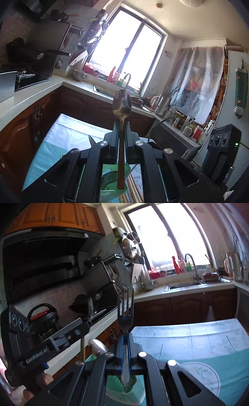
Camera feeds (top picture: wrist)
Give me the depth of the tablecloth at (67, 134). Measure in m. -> 0.354 meters
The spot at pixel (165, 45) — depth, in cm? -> 167.2 centimeters
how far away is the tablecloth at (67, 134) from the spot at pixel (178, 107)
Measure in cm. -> 153.3 centimeters
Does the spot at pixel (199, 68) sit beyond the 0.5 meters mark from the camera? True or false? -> true
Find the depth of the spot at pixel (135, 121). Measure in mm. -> 1155 millimeters
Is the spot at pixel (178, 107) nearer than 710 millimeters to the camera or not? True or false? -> false
